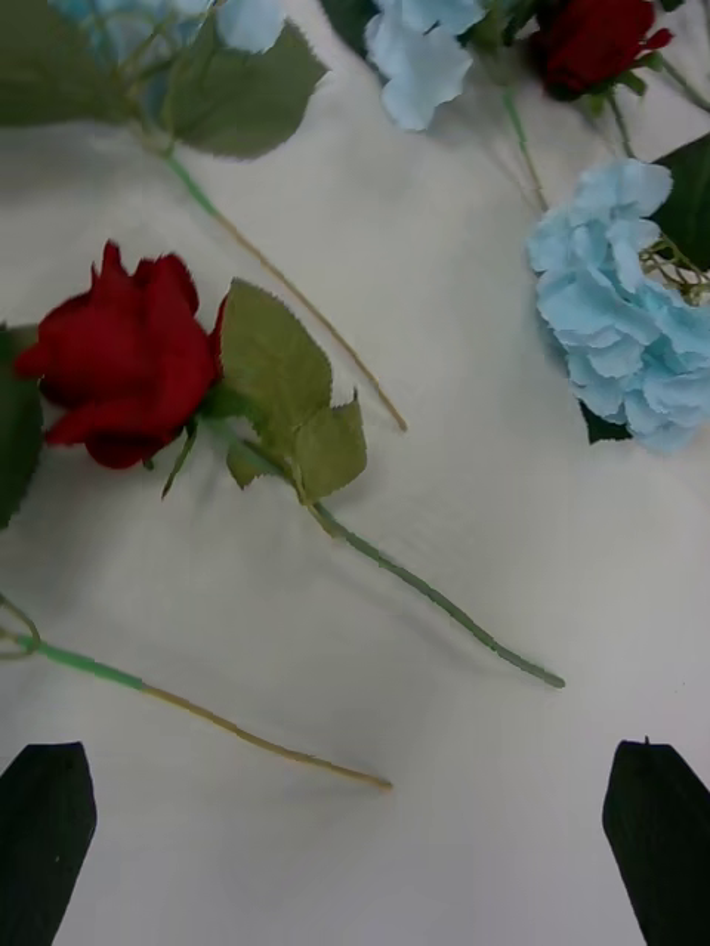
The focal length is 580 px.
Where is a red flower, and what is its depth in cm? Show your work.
Pixel: (127, 355)
Edges: (54, 444), (191, 279)
Size in pixels = sqrt((191 - 54)^2 + (444 - 279)^2) = 214 px
Actual size ≈ 8.3 cm
Distance = focal length * actual size / size in pixels = 580 * 8.3 / 214 = 22.5 cm
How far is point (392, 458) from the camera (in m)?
0.308
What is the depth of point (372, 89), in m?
0.351
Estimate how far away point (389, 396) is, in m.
0.315
